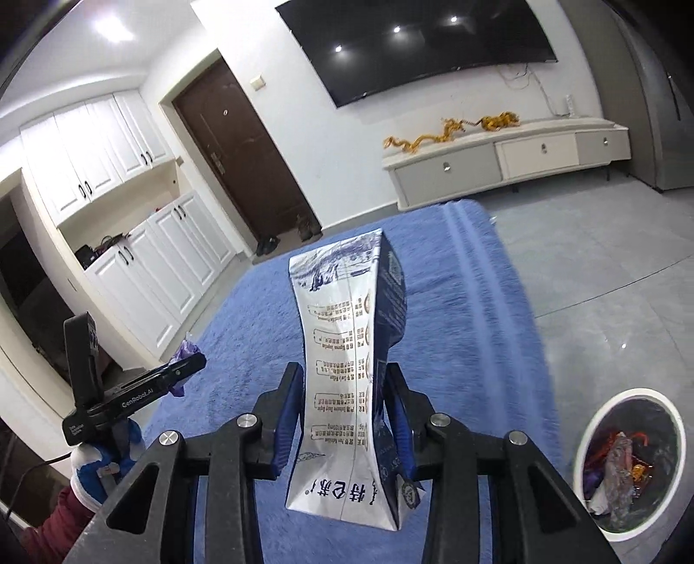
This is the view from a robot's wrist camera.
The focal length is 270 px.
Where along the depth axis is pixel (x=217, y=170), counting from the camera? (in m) 2.243m
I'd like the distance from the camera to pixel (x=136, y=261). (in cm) 151.3cm
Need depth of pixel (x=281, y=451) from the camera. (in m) 0.072m
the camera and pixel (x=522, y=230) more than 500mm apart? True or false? True
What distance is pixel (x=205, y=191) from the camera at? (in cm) 218.0cm
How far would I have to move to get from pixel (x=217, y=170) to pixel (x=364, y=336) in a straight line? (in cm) 283.4cm
